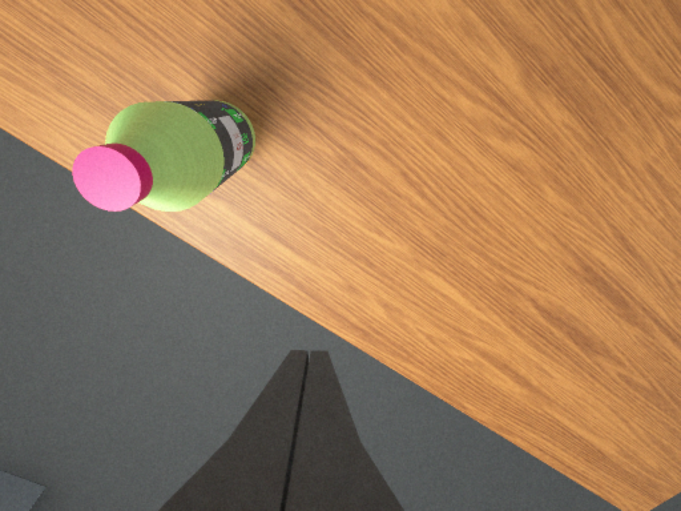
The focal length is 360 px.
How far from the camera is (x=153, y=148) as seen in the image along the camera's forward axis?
186 millimetres

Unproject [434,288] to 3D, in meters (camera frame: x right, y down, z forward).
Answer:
(0.110, 0.038, 0.421)

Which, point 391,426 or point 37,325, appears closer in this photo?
point 37,325

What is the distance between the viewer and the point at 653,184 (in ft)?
1.245

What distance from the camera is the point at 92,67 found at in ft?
1.040

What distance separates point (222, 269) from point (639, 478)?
49.71 inches

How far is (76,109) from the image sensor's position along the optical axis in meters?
0.330

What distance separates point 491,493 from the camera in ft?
6.473

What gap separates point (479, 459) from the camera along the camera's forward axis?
73.21 inches

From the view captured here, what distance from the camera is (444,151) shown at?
0.358 meters

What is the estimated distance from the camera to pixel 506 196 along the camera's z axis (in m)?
0.379

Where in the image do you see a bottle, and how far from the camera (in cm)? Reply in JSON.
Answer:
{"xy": [165, 155], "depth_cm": 19.0}

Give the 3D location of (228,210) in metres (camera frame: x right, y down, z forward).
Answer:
(-0.118, -0.047, 0.374)

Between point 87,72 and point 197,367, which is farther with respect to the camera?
point 197,367

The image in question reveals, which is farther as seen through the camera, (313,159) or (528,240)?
(528,240)

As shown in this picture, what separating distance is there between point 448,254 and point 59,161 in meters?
0.411

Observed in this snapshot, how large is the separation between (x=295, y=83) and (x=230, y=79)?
0.059 metres

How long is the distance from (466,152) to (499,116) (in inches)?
1.72
